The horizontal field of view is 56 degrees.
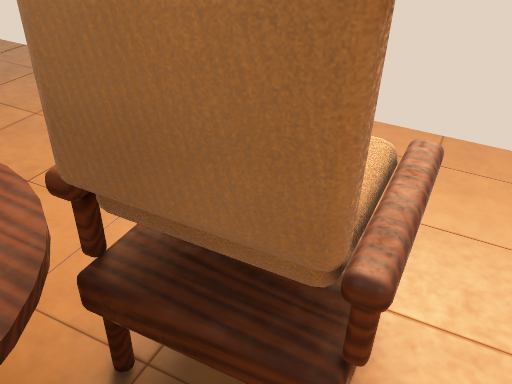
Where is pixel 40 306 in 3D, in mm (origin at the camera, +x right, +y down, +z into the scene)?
(-781, 415, 1732)

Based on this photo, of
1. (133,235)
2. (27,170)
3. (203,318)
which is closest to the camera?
(203,318)

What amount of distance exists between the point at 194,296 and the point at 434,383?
0.848 m

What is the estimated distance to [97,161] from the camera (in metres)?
0.963

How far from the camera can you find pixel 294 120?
71.0 cm

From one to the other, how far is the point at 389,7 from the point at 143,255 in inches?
38.57

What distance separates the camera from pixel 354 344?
1018 mm

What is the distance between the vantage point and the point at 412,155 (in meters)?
1.261

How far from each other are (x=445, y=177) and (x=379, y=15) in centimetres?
214.4

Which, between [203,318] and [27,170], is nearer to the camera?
[203,318]

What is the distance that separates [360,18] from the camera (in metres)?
0.601

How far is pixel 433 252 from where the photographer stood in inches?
80.44

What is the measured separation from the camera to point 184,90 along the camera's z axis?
0.775 meters

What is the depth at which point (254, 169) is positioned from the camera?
2.593 feet

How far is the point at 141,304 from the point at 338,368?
0.508m

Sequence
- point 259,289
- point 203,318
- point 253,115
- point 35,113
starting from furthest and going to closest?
point 35,113 → point 259,289 → point 203,318 → point 253,115

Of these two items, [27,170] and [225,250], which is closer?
[225,250]

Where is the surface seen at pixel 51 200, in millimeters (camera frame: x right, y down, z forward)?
(-978, 41, 2285)

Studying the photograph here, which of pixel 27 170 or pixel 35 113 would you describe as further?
pixel 35 113

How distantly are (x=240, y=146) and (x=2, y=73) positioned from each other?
11.694 ft

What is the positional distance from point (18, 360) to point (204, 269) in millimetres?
743

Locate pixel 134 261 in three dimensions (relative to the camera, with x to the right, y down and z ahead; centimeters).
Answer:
(-33.8, 19.3, 132.9)

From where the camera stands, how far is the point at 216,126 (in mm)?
782
